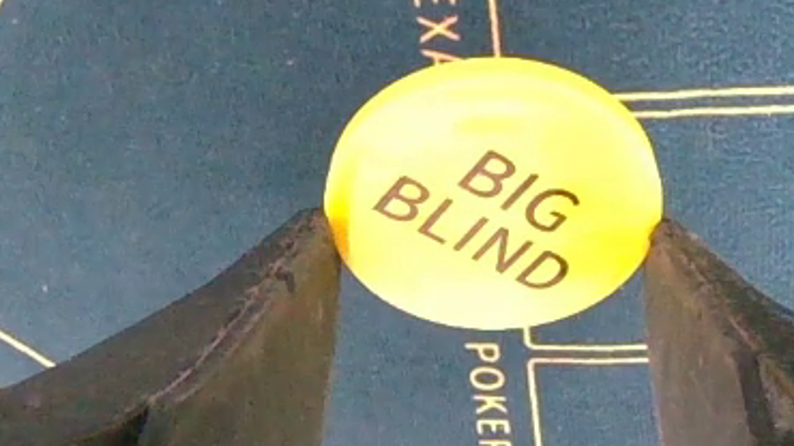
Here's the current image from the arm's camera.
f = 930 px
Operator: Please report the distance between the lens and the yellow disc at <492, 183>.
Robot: 5.2 inches
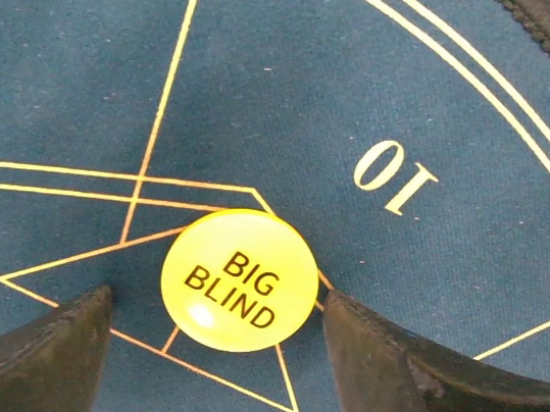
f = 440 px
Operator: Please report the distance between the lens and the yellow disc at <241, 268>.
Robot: 5.5 inches
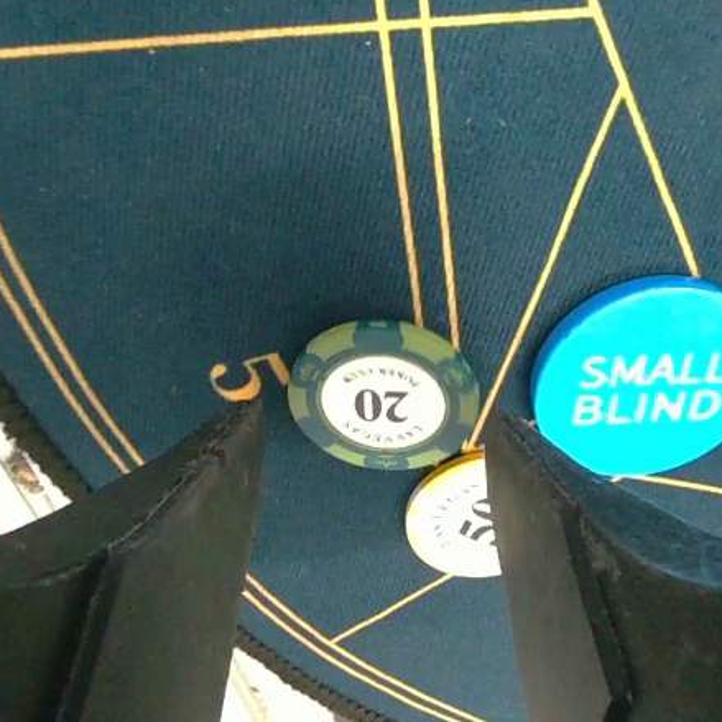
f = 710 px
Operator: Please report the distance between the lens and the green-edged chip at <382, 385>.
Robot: 5.7 inches
